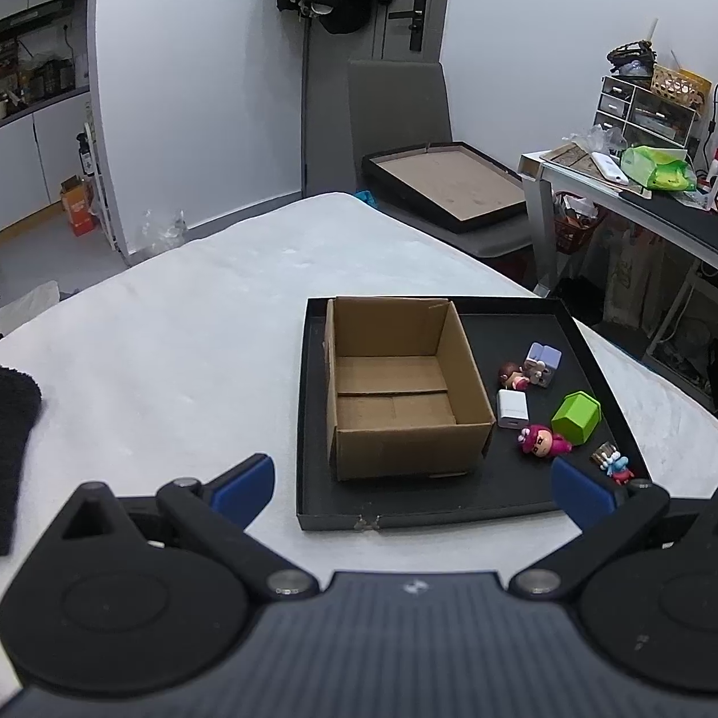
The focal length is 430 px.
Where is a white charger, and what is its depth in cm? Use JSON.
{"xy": [512, 409], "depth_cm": 50.1}
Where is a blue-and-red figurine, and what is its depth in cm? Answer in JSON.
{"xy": [614, 463], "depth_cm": 45.7}
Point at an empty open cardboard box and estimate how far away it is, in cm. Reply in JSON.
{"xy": [402, 386], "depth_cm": 51.7}
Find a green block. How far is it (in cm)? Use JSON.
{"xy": [575, 415], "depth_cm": 47.2}
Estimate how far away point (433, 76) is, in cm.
107.1
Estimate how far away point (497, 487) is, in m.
0.439
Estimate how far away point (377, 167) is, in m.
0.951
